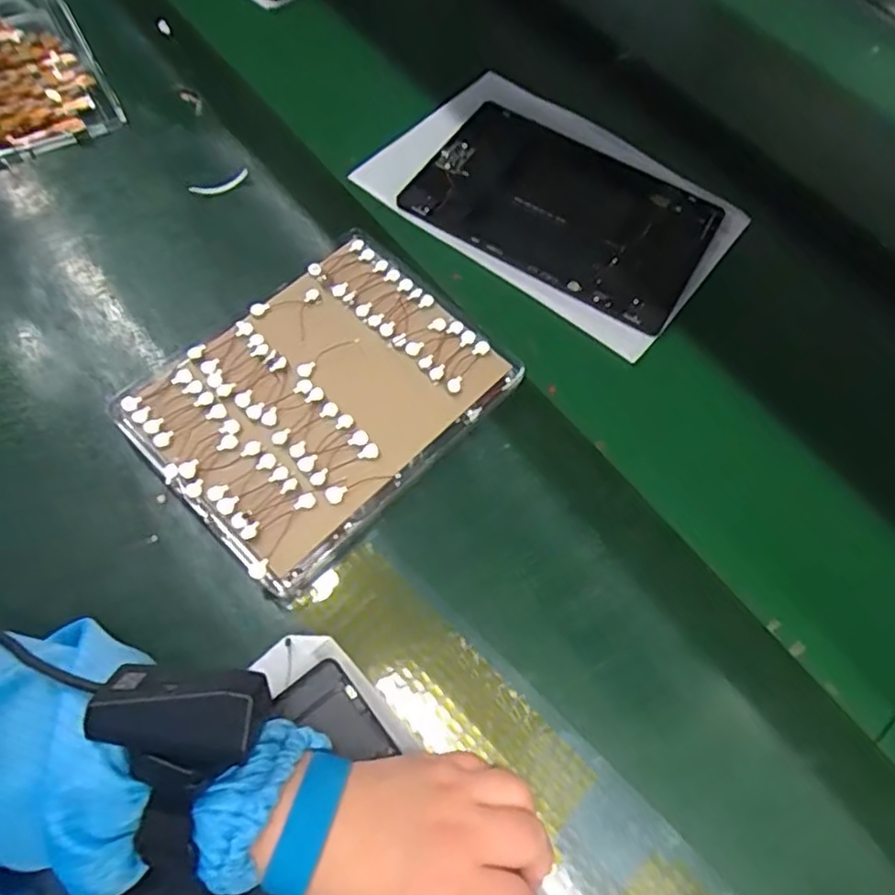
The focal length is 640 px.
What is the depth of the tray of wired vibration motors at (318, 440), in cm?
43.1
